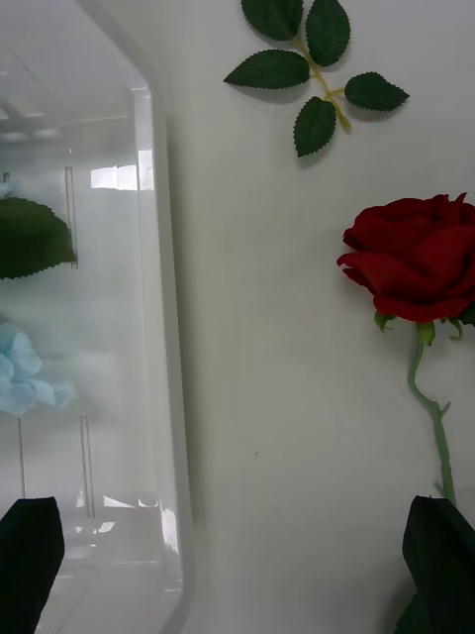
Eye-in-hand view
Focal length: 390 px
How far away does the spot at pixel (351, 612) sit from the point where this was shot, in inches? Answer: about 10.8 in
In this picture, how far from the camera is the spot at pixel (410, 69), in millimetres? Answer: about 276 mm
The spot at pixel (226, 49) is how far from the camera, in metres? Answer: about 0.284 m
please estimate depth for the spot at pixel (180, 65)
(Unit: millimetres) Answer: about 286 mm
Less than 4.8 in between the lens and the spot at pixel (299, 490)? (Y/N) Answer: N
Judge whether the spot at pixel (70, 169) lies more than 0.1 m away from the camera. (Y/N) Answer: Y
